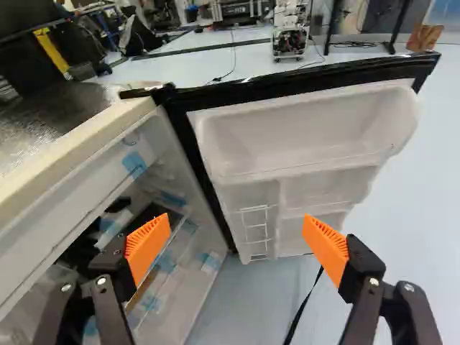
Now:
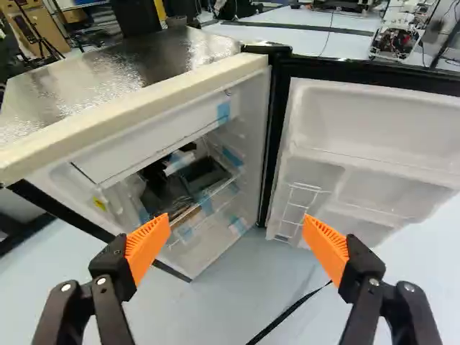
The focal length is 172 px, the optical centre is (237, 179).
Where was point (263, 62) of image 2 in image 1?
[149, 104]
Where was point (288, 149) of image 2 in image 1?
[217, 182]
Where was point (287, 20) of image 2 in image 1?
[194, 44]
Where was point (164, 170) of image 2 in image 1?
[95, 245]
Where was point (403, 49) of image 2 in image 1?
[299, 46]
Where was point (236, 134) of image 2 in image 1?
[165, 177]
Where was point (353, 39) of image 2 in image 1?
[256, 48]
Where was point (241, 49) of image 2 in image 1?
[120, 97]
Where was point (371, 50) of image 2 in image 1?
[274, 54]
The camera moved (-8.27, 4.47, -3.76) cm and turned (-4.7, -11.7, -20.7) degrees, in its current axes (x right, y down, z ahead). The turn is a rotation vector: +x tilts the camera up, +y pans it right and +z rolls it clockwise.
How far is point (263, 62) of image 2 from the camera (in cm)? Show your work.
Same point in image 1: (149, 104)
Lens distortion: small
Without the rotation = (149, 104) rotated by (4.7, 11.7, 20.7) degrees = (219, 72)
Parallax in x = 219 - 263 = -44 px
Pixels from centre = 219 - 237 = -18 px
Depth = (focal length × move right - pixels from centre × move ahead) / parallax = (172 × (-8.27) - (-18) × (-3.76)) / (-44) = (-1422.44 - 67.68) / (-44) = -1490.12 / (-44) = 33.9 cm
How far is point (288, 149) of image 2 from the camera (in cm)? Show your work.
Same point in image 1: (217, 182)
Lens distortion: small
Without the rotation = (217, 182) rotated by (4.7, 11.7, 20.7) degrees = (254, 167)
Parallax in x = 254 - 288 = -34 px
Pixels from centre = 254 - 237 = 17 px
Depth = (focal length × move right - pixels from centre × move ahead) / parallax = (172 × (-8.27) - 17 × (-3.76)) / (-34) = (-1422.44 - (-63.92)) / (-34) = -1358.52 / (-34) = 40.0 cm
